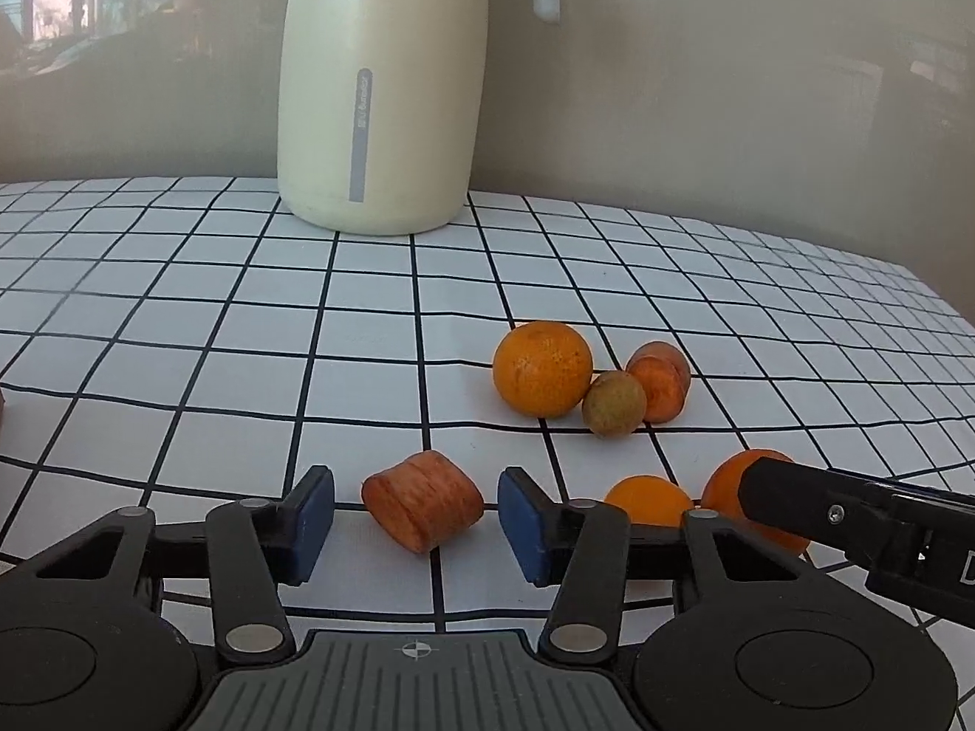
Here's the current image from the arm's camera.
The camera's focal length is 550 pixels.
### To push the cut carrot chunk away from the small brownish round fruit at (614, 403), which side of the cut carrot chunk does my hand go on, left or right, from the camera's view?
right

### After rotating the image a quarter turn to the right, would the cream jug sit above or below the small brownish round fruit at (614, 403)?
above

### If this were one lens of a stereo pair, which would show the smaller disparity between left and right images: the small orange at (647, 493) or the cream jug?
the cream jug

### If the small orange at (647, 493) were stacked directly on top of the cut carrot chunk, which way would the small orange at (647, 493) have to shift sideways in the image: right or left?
left

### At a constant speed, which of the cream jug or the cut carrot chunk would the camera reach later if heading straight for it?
the cream jug

